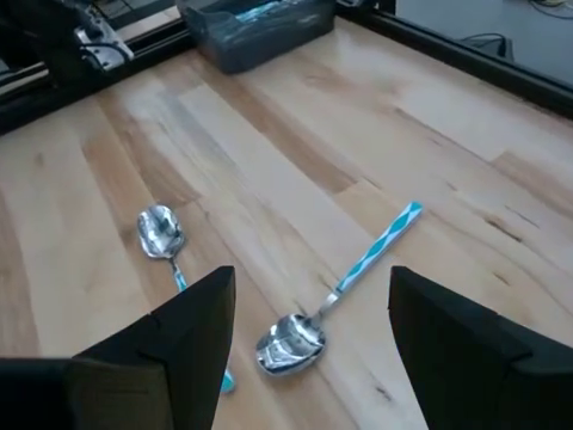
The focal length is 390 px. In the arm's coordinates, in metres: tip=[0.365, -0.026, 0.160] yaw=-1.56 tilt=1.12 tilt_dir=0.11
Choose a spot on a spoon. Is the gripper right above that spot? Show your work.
Spoon: pixel (289, 348)
Going straight down, the gripper lands: below the picture
Offset right in the picture ≈ -0.033 m
Offset up in the picture ≈ 0.044 m
Picture right, in the arm's axes = (cos(yaw), sin(yaw)) = (cos(-1.56), sin(-1.56)) = (0.011, -1.000)
Picture up, in the arm's axes = (-sin(yaw), cos(yaw)) = (1.000, 0.011)
Move = offset right · picture right + offset up · picture up = -0.033 · (0.011, -1.000) + 0.044 · (1.000, 0.011) = (0.044, 0.033) m
Goal = tip + move = (0.365, -0.026) + (0.044, 0.033) = (0.409, 0.007) m
Distance to move = √(0.044² + 0.033²) = 0.055 m
Lined up (within 0.02 m)? 0.055 ≥ 0.02, so no
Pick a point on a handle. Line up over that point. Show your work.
Handle: pixel (411, 213)
Going straight down, the gripper lands: below the picture
Offset right in the picture ≈ 0.065 m
Offset up in the picture ≈ 0.149 m
Picture right, in the arm's axes = (cos(yaw), sin(yaw)) = (cos(-1.56), sin(-1.56)) = (0.011, -1.000)
Picture up, in the arm's axes = (-sin(yaw), cos(yaw)) = (1.000, 0.011)
Move = offset right · picture right + offset up · picture up = 0.065 · (0.011, -1.000) + 0.149 · (1.000, 0.011) = (0.150, -0.063) m
Goal = tip + move = (0.365, -0.026) + (0.150, -0.063) = (0.515, -0.089) m
Distance to move = √(0.150² + (-0.063)²) = 0.163 m
Lined up before moving (within 0.02 m)? 0.163 ≥ 0.02, so no
